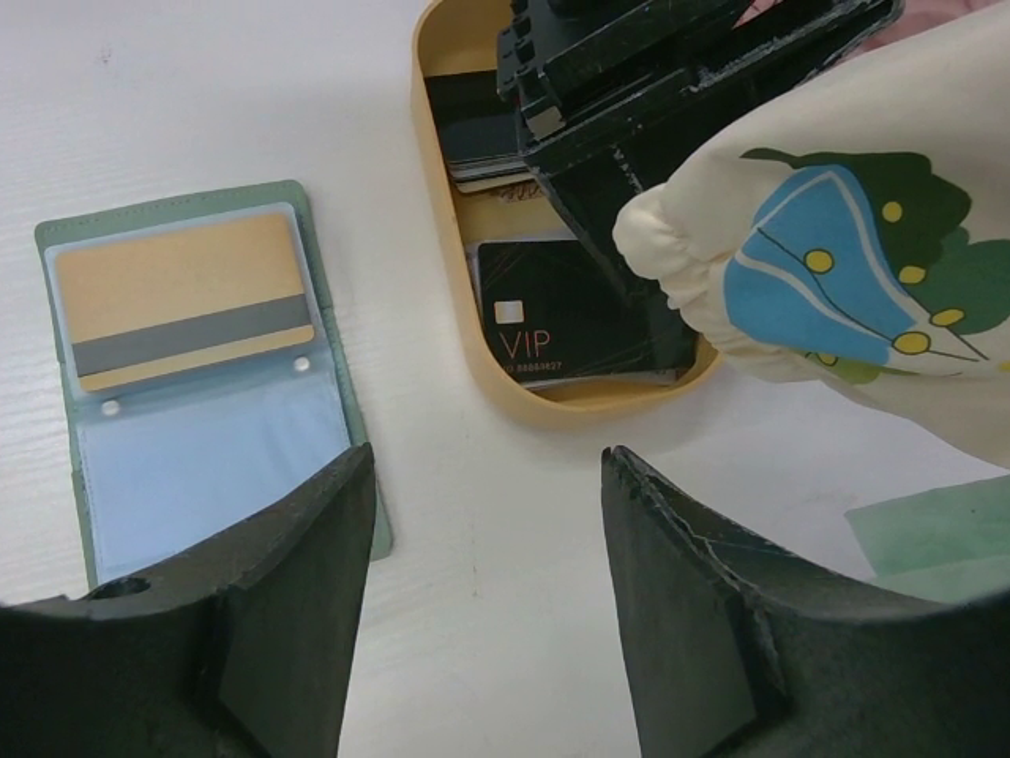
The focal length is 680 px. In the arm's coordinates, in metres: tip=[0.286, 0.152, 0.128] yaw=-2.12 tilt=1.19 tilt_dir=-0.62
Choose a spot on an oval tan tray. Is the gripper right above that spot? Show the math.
Oval tan tray: pixel (453, 40)
Going straight down, the gripper lands at: (435, 516)
Offset right in the image ≈ 0.002 m
Offset up in the image ≈ 0.210 m
Image right, in the arm's axes = (cos(yaw), sin(yaw)) = (cos(-2.12), sin(-2.12)) = (-0.522, -0.853)
Image up, in the arm's axes = (-sin(yaw), cos(yaw)) = (0.853, -0.522)
Move = offset right × image right + offset up × image up = 0.002 × (-0.522, -0.853) + 0.210 × (0.853, -0.522) = (0.178, -0.111) m
Target = tip + move = (0.286, 0.152) + (0.178, -0.111) = (0.464, 0.041) m
Distance to move = √(0.178² + (-0.111)²) = 0.210 m
Lined up (within 0.02 m)? 0.210 ≥ 0.02, so no
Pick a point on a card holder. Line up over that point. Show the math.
Card holder: pixel (210, 403)
Going straight down, the gripper lands at: (435, 516)
Offset right in the image ≈ -0.086 m
Offset up in the image ≈ 0.040 m
Image right, in the arm's axes = (cos(yaw), sin(yaw)) = (cos(-2.12), sin(-2.12)) = (-0.522, -0.853)
Image up, in the arm's axes = (-sin(yaw), cos(yaw)) = (0.853, -0.522)
Move = offset right × image right + offset up × image up = -0.086 × (-0.522, -0.853) + 0.040 × (0.853, -0.522) = (0.079, 0.052) m
Target = tip + move = (0.286, 0.152) + (0.079, 0.052) = (0.365, 0.204) m
Distance to move = √(0.079² + 0.052²) = 0.095 m
Lined up before moving (within 0.02 m)? 0.095 ≥ 0.02, so no
